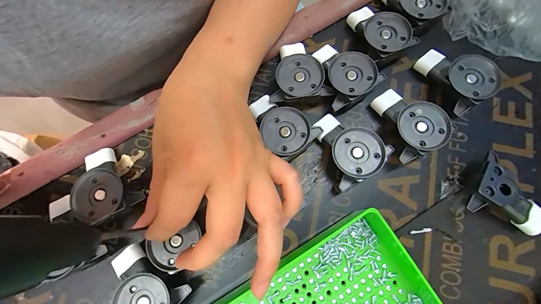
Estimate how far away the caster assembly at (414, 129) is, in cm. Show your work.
Edge pixels: (388, 89), (423, 153)
Actual span ~ 6.6 cm
Apparent span = sqrt((423 - 388)**2 + (153 - 89)**2) = 73 px
Focal length ~ 240 px
Depth = focal length * actual span / apparent span = 240 * 6.6 / 73 = 21.7 cm
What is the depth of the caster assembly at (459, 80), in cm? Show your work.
Edge pixels: (431, 49), (478, 104)
Actual span ~ 6.7 cm
Apparent span = sqrt((478 - 431)**2 + (104 - 49)**2) = 72 px
Depth = focal length * actual span / apparent span = 240 * 6.7 / 72 = 22.3 cm
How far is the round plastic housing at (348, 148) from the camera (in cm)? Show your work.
Edge pixels: (328, 113), (366, 178)
Actual span ~ 6.7 cm
Apparent span = sqrt((366 - 328)**2 + (178 - 113)**2) = 75 px
Depth = focal length * actual span / apparent span = 240 * 6.7 / 75 = 21.4 cm
